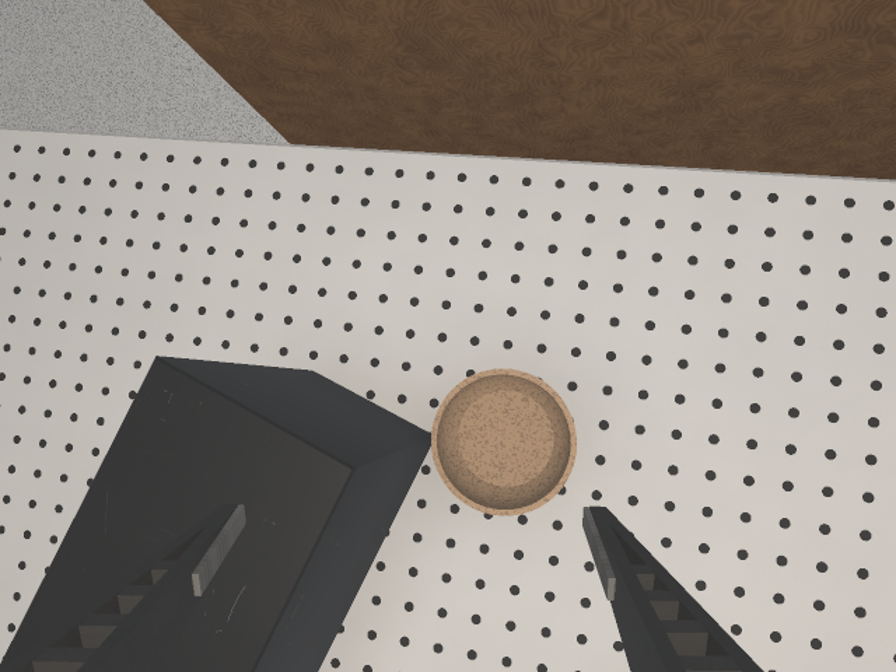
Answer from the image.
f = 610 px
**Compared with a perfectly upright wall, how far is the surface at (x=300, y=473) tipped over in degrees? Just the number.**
90

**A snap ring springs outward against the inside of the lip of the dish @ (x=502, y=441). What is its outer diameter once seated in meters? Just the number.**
0.055

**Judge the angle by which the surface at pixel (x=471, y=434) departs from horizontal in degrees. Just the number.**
0

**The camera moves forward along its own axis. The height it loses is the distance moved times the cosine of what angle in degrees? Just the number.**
11

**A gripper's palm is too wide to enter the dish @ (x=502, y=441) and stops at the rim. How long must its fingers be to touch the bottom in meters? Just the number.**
0.018

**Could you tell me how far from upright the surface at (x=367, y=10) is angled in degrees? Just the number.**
0

